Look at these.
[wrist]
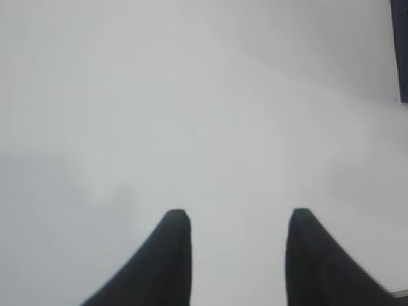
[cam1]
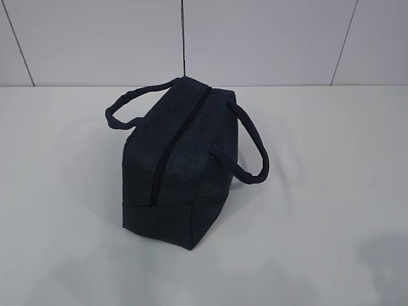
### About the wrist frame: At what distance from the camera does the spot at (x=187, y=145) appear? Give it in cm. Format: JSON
{"result_cm": 41.7}

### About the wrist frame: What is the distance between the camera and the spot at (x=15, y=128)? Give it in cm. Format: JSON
{"result_cm": 43.4}

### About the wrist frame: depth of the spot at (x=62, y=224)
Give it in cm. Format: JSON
{"result_cm": 38.5}

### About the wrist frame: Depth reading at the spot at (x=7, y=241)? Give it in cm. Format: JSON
{"result_cm": 38.0}

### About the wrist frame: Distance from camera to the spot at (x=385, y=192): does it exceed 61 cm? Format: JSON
{"result": false}

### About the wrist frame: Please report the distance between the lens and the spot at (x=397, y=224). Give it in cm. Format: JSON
{"result_cm": 37.1}

